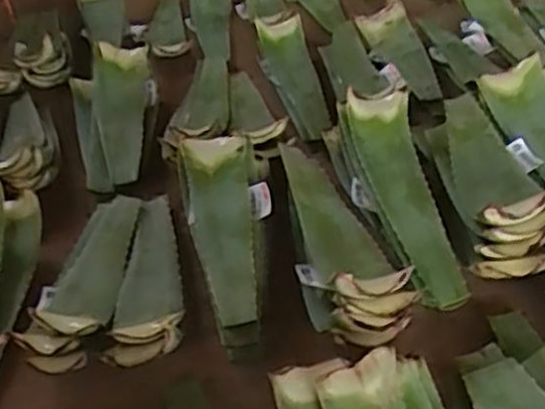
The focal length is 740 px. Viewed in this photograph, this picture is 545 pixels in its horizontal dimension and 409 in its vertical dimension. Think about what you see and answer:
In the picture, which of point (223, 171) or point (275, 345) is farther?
point (223, 171)

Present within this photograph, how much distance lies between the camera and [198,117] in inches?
60.93

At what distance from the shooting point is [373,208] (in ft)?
4.077

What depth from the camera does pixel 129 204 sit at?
4.322 feet

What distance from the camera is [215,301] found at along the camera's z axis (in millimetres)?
1061

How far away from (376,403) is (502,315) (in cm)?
28.4

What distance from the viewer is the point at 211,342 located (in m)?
1.061

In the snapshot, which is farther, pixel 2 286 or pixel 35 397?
pixel 2 286

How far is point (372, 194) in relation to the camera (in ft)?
4.087

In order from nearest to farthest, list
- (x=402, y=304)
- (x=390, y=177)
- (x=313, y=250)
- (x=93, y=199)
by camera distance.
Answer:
(x=402, y=304) → (x=313, y=250) → (x=390, y=177) → (x=93, y=199)

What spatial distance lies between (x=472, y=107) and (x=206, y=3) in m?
0.993

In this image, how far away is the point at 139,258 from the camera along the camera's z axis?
1238mm

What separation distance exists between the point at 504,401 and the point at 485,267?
8.97 inches

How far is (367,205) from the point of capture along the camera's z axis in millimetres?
1251

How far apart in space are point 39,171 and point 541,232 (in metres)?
0.914

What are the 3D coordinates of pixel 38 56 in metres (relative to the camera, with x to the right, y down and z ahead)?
(-0.548, -0.348, 1.748)

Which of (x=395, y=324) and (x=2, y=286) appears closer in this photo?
(x=395, y=324)

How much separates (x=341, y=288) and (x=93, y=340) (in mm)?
356

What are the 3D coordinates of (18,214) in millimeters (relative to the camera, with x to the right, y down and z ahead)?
(-449, 18, 1319)

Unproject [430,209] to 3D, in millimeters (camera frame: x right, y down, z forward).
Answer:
(237, 8, 1106)

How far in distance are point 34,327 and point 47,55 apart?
898mm

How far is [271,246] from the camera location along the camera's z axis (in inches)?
45.39

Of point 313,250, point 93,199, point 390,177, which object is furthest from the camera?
point 93,199
